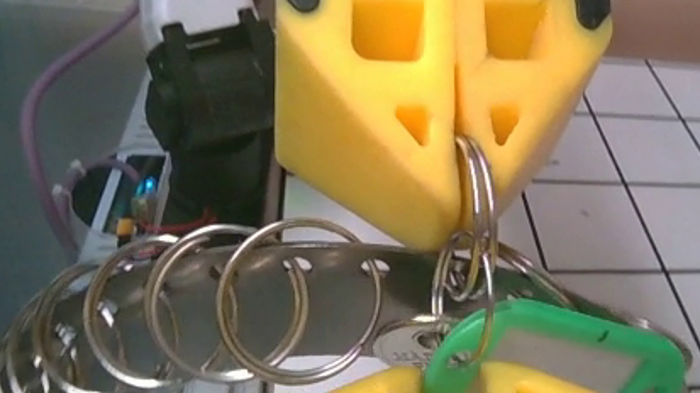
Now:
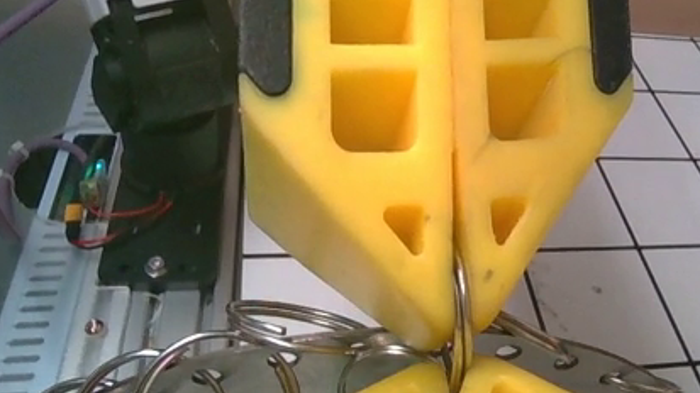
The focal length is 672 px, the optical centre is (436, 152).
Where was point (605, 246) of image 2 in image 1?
[632, 269]
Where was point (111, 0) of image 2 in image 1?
[165, 29]
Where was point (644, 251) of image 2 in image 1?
[672, 275]
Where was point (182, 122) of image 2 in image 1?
[227, 143]
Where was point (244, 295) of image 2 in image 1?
hidden
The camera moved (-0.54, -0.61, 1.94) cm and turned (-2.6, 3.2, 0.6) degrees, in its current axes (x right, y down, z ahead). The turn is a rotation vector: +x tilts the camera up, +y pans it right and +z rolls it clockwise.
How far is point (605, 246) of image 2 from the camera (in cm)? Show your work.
Same point in image 1: (632, 269)
Lens distortion: small
Without the rotation = (632, 269) rotated by (2.6, -3.2, -0.6) degrees = (592, 235)
Disparity in x = 592 − 605 = -13 px
Pixels from centre = 592 − 436 = 156 px
Depth = (focal length × move right − pixels from centre × move ahead) / disparity = (672 × (-0.54) − 156 × 1.94) / (-13) = (-362.88 − 302.64) / (-13) = -665.52 / (-13) = 51.2 cm
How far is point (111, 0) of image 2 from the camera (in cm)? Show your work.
Same point in image 1: (165, 29)
Lens distortion: small
Without the rotation = (165, 29) rotated by (2.6, -3.2, -0.6) degrees = (116, -3)
Disparity in x = 116 − 111 = 5 px, too small to triangulate
Estimated depth ≈ 36.7 cm
